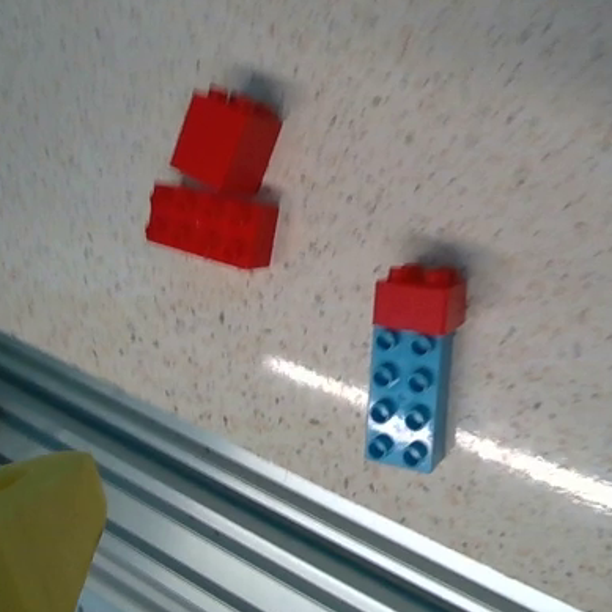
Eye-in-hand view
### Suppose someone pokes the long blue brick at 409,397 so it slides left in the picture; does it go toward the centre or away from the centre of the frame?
toward the centre

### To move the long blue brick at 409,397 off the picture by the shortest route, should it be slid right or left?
right

